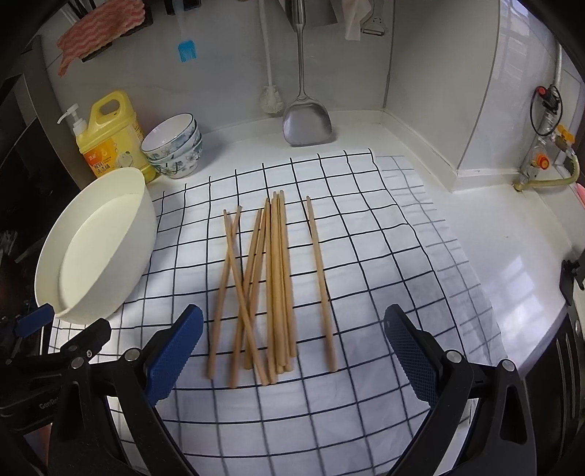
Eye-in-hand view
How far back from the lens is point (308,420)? about 6.7 in
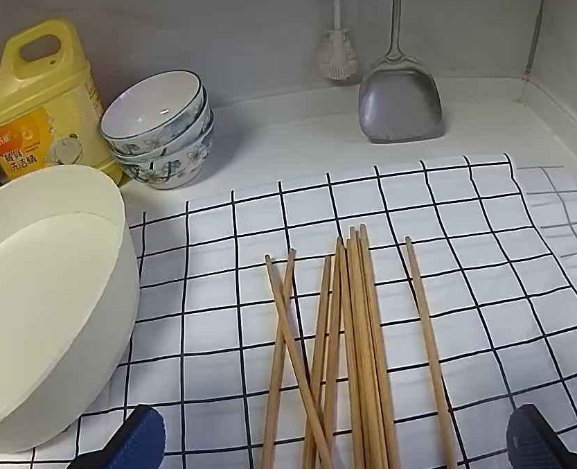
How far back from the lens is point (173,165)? about 16.7 in
